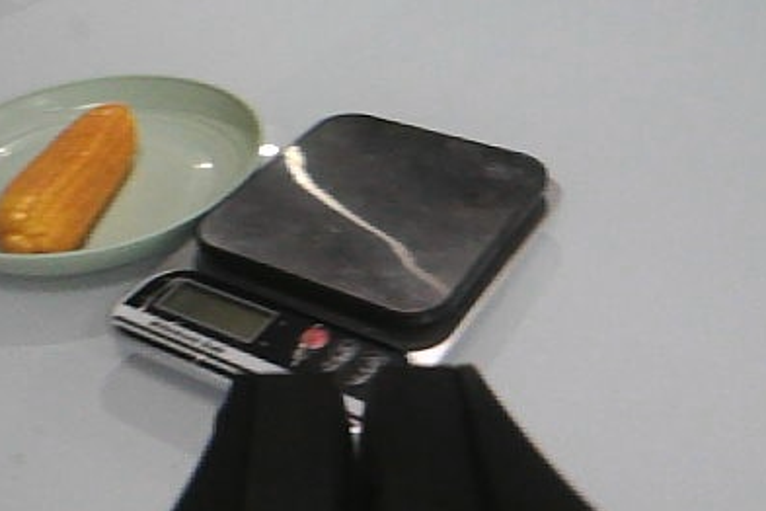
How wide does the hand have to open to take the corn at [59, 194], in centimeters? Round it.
5 cm
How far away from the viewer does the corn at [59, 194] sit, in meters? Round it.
The depth is 0.49 m.
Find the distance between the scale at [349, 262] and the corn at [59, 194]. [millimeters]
I get 161 mm.
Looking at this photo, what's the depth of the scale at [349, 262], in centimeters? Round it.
Close to 43 cm.
